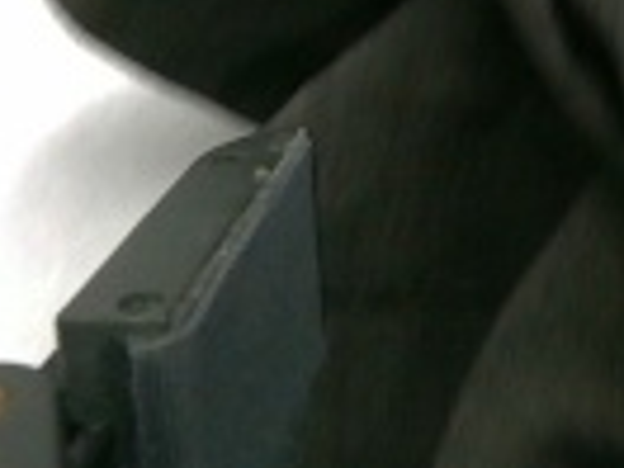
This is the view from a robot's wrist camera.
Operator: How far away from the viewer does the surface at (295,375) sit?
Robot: approx. 9.7 centimeters
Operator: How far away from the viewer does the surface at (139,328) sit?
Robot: approx. 7.3 centimeters
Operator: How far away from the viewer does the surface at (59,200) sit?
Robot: approx. 20.0 centimeters
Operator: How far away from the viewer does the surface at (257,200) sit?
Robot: approx. 8.8 centimeters
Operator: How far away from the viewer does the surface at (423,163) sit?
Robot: approx. 13.0 centimeters
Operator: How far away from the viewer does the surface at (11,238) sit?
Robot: approx. 19.7 centimeters
